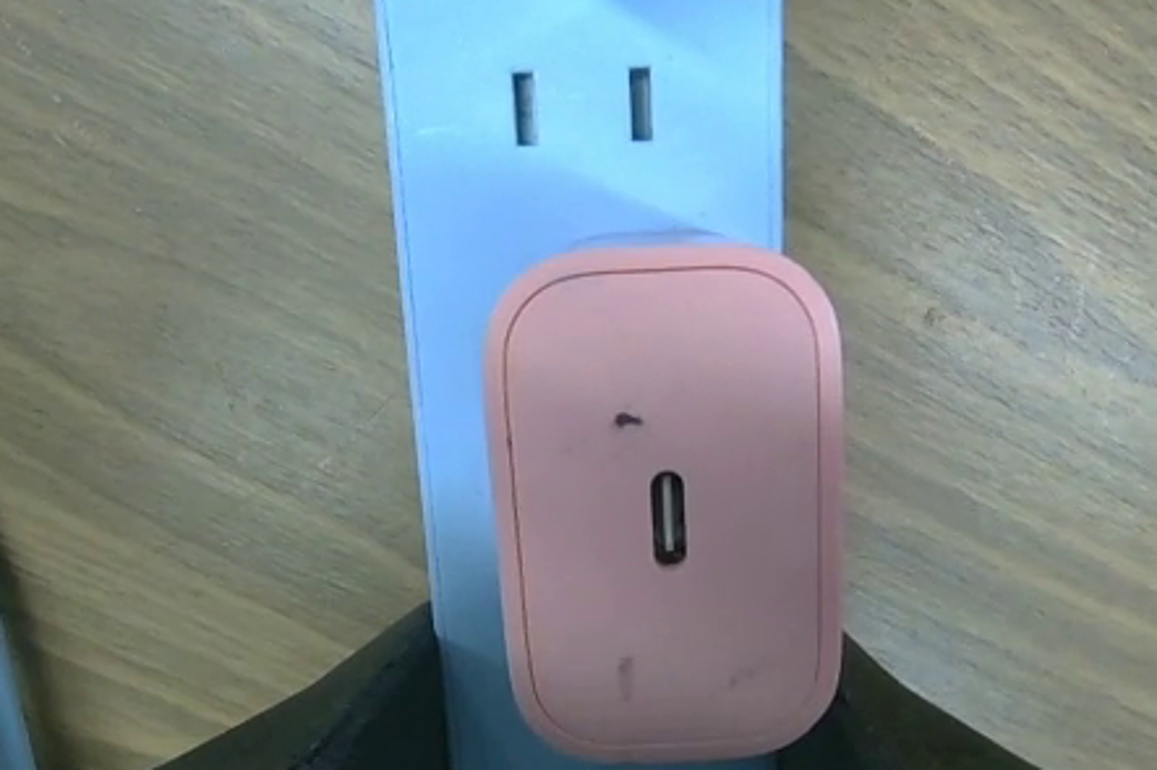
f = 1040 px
To pick up the pink charger, how wide is it across? In centimetres, please.
Looks like 3.0cm.

Please estimate the real-world length of the pink charger, taking its longest visible dimension. In centimetres, please.
About 4.7cm.

In this picture, how far from the camera is the power strip? In centimetres, please.
About 10.5cm from the camera.

dist the power strip seen at (x=575, y=105) to the pink charger seen at (x=662, y=379)? In centimetres, please.
It's about 3.6cm.

